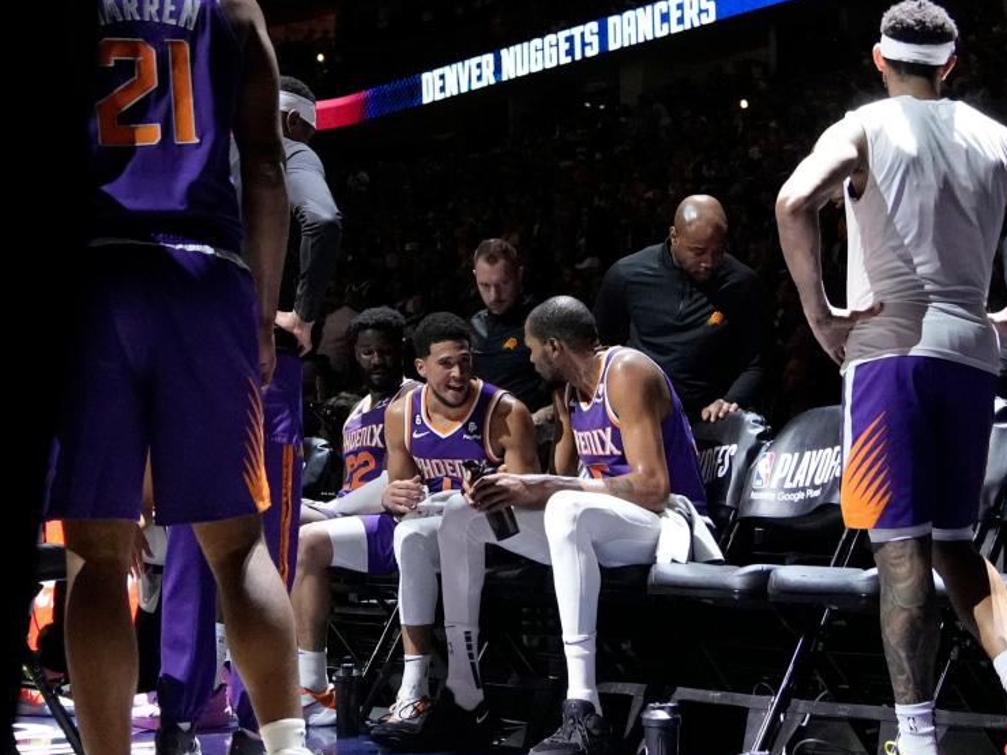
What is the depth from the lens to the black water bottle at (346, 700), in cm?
506.6
